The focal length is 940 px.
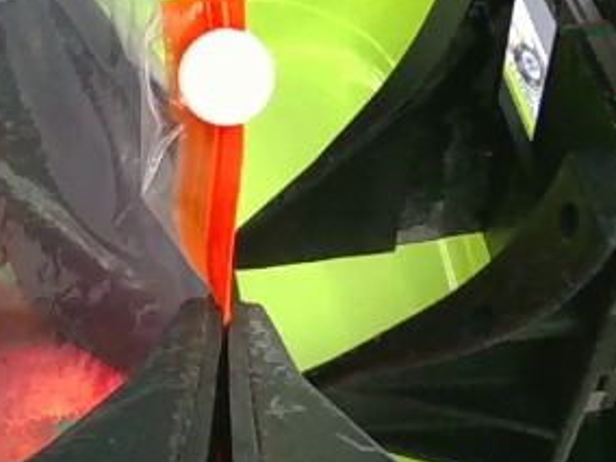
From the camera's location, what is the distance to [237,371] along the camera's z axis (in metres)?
0.111

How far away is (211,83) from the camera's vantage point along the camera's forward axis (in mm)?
144

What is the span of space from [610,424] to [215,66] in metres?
0.486

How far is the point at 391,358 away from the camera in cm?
22.1

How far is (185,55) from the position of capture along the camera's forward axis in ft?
0.474

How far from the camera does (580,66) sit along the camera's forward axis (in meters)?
0.202

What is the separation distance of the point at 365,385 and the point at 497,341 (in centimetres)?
4.3

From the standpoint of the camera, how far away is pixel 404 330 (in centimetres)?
22.0

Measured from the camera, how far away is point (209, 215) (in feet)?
0.466

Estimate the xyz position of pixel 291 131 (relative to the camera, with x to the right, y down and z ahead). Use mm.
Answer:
(-11, -57, 536)

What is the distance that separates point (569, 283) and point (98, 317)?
91 millimetres

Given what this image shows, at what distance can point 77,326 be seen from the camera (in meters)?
0.147

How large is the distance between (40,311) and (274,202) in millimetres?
130

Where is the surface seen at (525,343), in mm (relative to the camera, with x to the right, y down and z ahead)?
(49, 26, 218)

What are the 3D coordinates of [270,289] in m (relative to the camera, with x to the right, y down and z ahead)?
(-0.022, 0.031, 0.500)

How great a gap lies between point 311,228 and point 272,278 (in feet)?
0.744

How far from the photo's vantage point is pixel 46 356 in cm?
14.8
